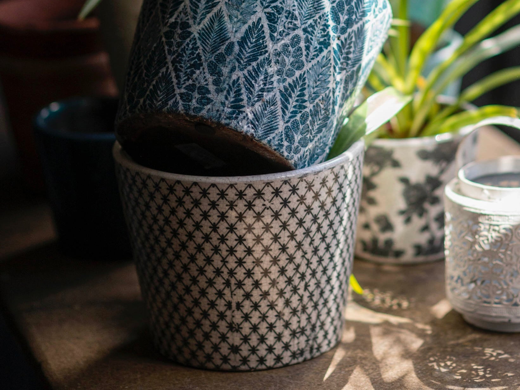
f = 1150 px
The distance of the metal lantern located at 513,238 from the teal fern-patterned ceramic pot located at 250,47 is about 223 millimeters.
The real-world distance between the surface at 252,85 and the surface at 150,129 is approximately 77 millimeters.
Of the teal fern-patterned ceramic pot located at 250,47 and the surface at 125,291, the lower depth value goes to the teal fern-patterned ceramic pot located at 250,47.
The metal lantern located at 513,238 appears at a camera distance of 769 millimeters.
